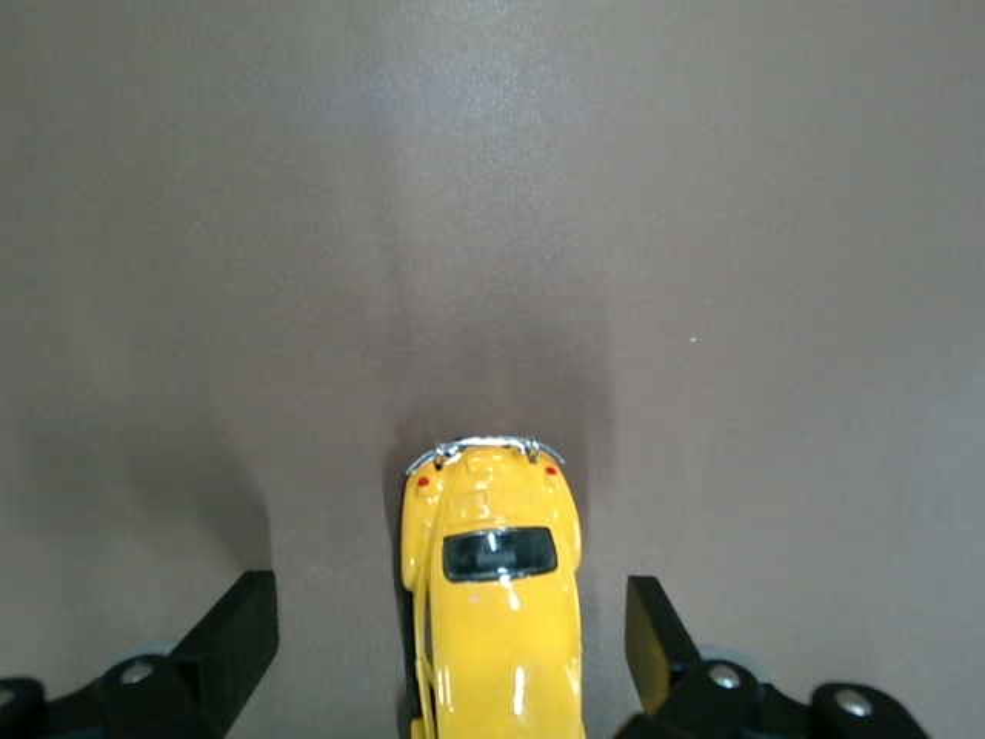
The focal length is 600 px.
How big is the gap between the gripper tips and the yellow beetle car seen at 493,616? 1.3 inches
